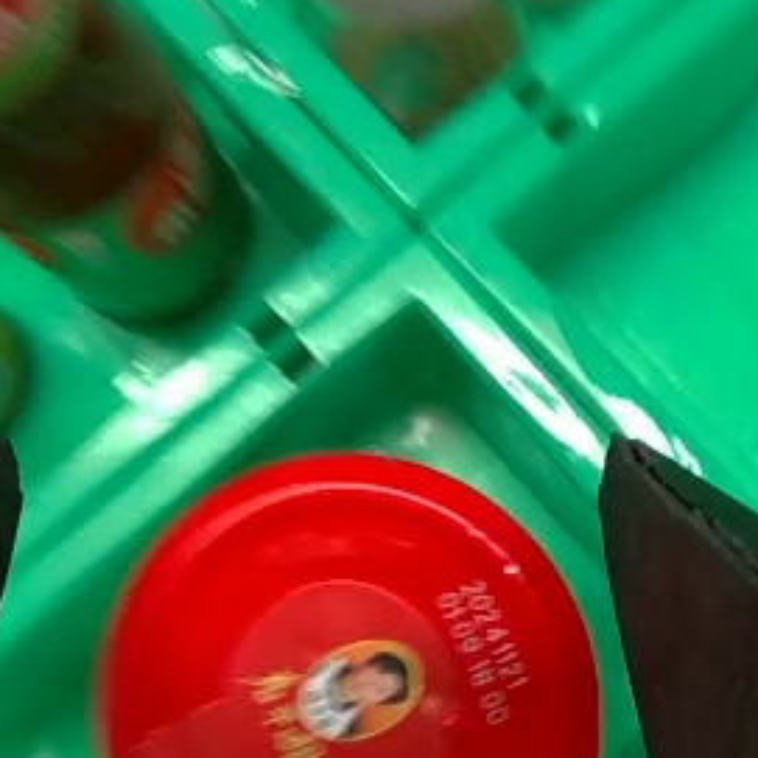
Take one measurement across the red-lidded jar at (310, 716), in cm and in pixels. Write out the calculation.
Real size ~ 6.1 cm
Endpoints: (102, 716), (599, 716)
Size in pixels = 599 - 102 = 497 px
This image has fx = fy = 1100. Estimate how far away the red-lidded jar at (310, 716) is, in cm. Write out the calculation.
Depth = focal length * real size / size in pixels = 1100 * 6.1 / 497 = 13.5 cm
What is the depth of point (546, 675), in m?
0.130
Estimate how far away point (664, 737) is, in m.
0.121
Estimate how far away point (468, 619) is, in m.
0.131
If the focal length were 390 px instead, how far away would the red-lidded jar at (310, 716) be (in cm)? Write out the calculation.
Depth = focal length * real size / size in pixels = 390 * 6.1 / 497 = 4.8 cm
